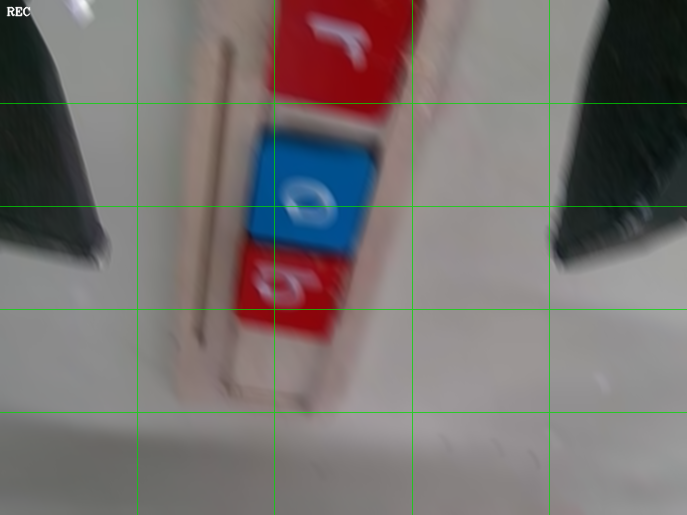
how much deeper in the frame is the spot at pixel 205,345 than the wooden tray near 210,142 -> Looks like 47 millimeters.
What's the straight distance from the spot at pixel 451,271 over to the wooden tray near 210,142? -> Estimated: 79 millimeters.
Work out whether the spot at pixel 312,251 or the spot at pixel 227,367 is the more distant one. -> The spot at pixel 227,367 is further.
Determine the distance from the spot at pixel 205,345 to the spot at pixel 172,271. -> Estimated: 31 millimeters.
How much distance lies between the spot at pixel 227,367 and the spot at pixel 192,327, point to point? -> ~22 millimeters
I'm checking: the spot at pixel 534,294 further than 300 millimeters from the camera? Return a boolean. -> False
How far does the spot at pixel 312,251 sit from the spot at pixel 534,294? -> They're about 70 millimeters apart.
